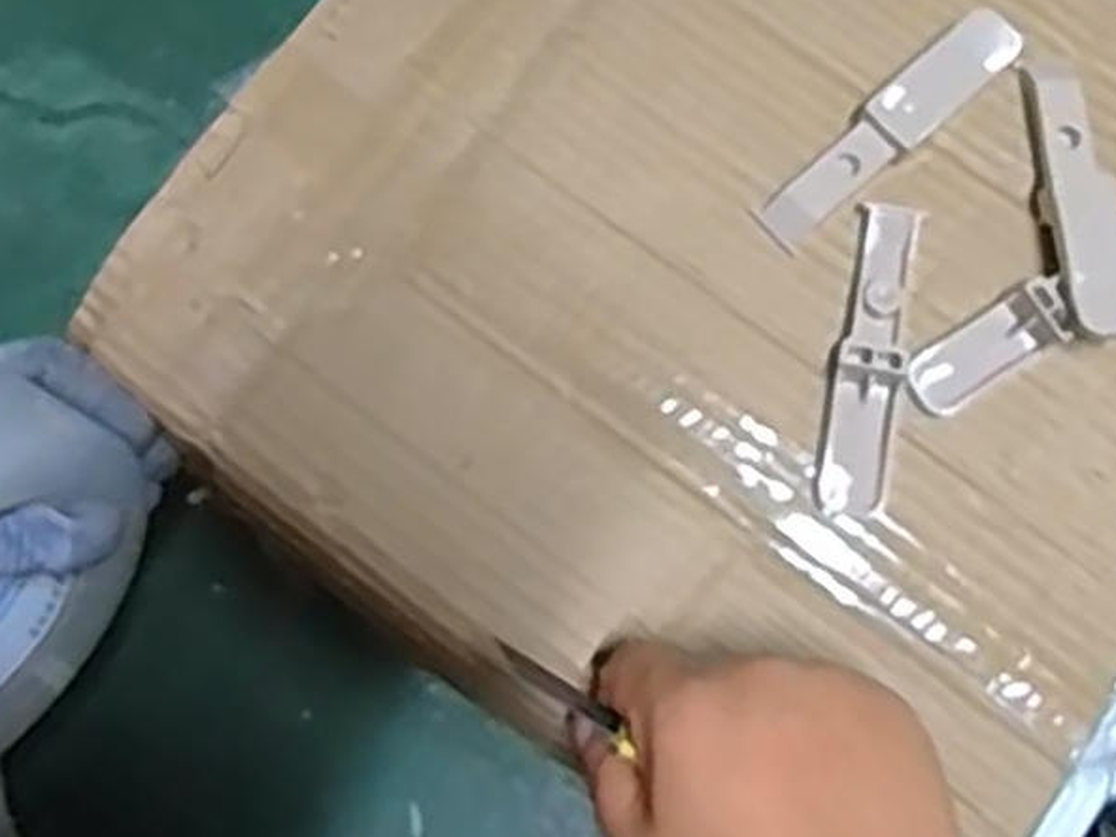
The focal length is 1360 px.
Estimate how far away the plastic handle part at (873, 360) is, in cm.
42.7
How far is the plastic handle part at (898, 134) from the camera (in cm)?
44.0
